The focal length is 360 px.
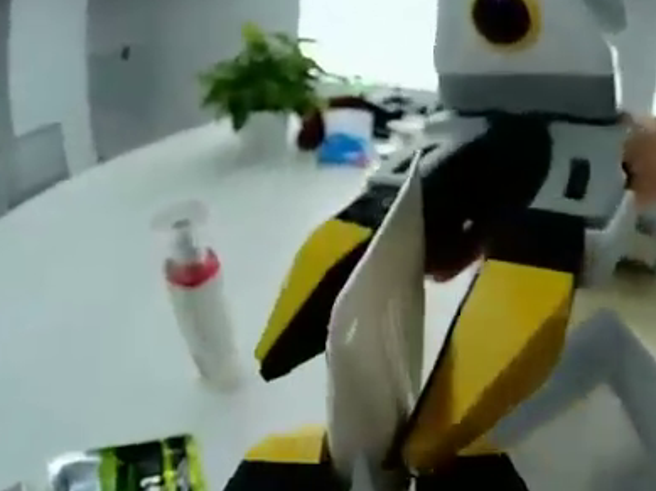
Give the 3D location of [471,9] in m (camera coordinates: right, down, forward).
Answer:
(0.051, -0.090, 0.105)

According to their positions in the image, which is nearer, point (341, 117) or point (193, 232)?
point (193, 232)

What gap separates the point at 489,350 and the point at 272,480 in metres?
0.06

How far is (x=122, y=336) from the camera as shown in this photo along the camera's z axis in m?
0.36

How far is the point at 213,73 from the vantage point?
0.90 meters

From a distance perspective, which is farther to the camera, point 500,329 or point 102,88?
point 102,88

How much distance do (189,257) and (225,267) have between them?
0.813 feet

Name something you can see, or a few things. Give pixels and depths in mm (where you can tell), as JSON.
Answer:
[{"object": "white chair", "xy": [646, 397]}, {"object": "flat white tube", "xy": [380, 346]}, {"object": "white table", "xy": [39, 346]}, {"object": "potted plant", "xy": [268, 78], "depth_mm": 872}]

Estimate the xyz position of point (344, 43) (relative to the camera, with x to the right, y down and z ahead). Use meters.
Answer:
(0.082, -1.314, 2.058)

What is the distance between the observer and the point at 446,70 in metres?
0.13

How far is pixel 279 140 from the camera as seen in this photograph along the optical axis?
3.165 ft

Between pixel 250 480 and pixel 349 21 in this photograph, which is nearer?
pixel 250 480

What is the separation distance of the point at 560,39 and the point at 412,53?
2244mm

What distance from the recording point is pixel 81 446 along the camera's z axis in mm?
232

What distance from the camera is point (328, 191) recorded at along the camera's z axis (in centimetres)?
74.2

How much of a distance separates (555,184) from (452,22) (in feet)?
0.25

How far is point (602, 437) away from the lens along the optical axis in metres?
0.17

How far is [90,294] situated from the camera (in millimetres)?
427
